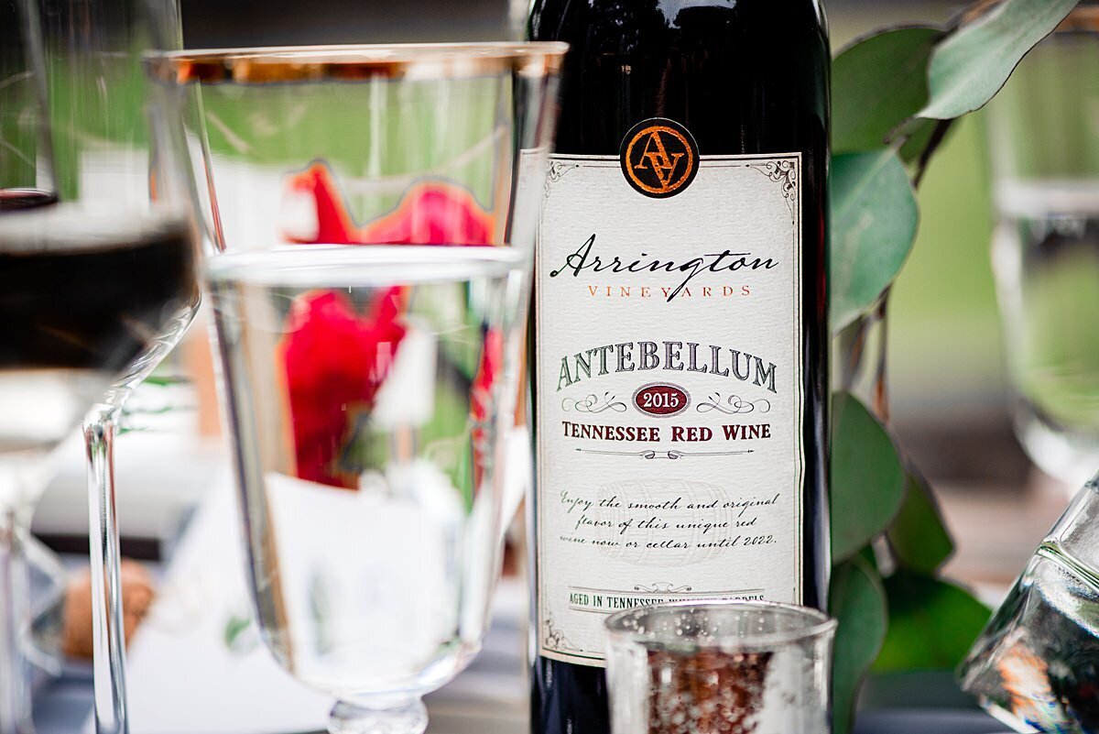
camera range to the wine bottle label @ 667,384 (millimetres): 568
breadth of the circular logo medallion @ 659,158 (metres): 0.020
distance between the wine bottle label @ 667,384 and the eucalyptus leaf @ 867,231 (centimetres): 8.4
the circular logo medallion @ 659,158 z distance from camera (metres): 0.567
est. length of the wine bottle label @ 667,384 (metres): 0.134
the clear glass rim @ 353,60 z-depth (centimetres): 48.0
